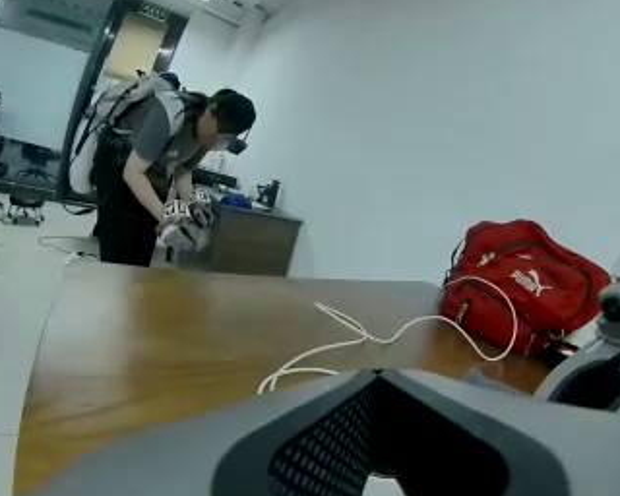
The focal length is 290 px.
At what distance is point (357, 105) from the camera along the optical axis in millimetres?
1448

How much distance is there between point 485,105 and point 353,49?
102.6 centimetres

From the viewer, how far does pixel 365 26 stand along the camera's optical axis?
1474mm

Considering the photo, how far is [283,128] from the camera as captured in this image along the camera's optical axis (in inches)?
81.62

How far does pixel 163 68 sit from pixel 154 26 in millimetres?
565

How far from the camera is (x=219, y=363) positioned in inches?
12.51

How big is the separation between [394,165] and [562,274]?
2.769 feet

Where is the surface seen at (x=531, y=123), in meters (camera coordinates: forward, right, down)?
(0.728, 0.706, -0.410)

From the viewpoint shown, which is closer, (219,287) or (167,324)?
(167,324)

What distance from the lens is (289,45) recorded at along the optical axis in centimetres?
226.9

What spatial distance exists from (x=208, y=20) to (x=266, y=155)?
2.51 metres

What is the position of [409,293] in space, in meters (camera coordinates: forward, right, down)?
(0.776, 0.274, 0.130)

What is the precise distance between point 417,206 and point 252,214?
2.770 ft

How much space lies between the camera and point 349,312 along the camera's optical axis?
1.783ft

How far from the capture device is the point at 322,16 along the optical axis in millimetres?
1904

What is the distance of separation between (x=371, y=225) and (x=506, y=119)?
708 millimetres

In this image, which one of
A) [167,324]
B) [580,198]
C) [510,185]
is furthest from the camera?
[510,185]

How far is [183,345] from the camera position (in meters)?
0.33

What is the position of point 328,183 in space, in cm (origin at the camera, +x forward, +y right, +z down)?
(156.5, 9.5, -35.3)

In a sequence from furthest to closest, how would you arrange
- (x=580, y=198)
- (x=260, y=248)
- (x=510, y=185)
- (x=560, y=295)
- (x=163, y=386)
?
(x=260, y=248) → (x=510, y=185) → (x=580, y=198) → (x=560, y=295) → (x=163, y=386)

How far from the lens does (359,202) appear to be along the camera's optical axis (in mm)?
1359

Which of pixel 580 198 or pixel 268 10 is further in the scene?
pixel 268 10

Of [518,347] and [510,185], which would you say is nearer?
[518,347]
